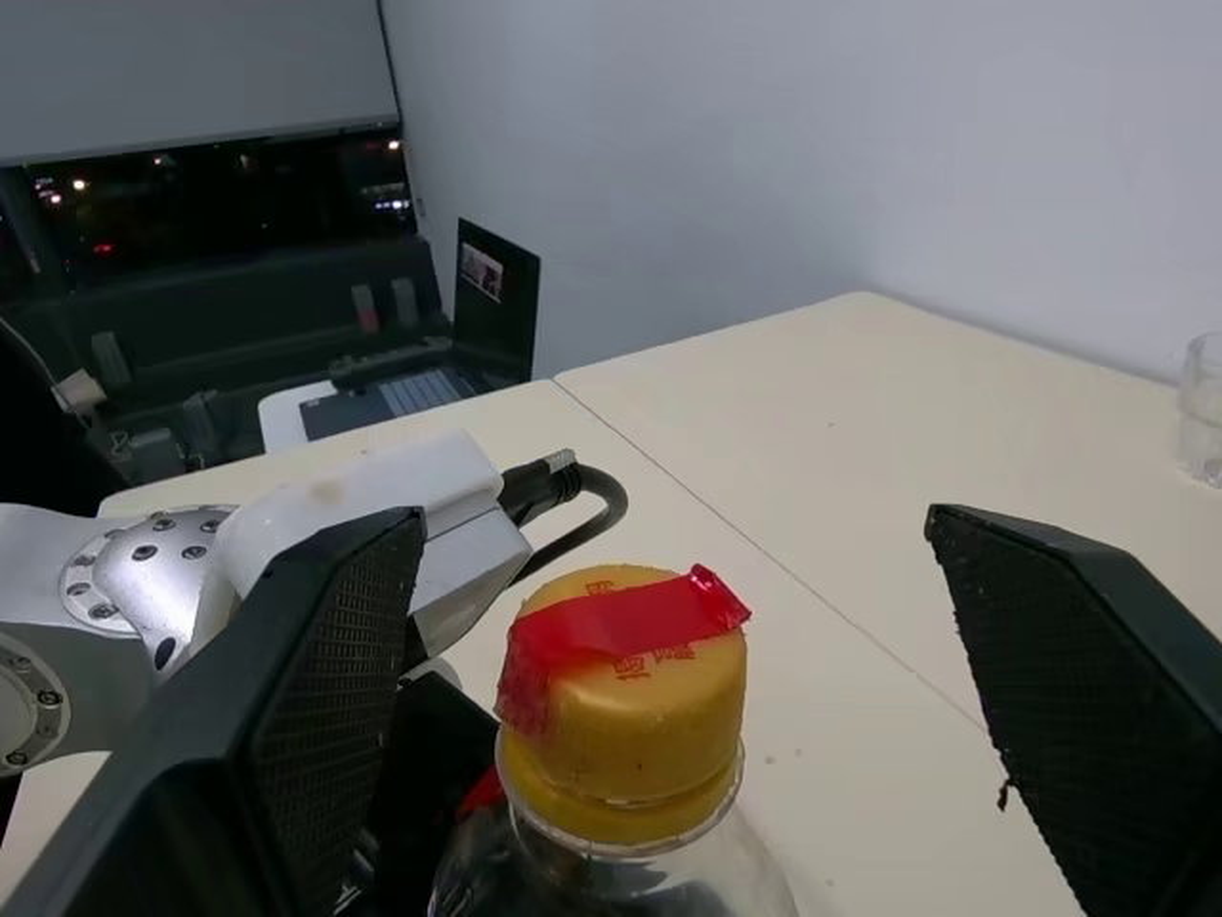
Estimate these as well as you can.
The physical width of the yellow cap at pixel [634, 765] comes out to 2.9cm.
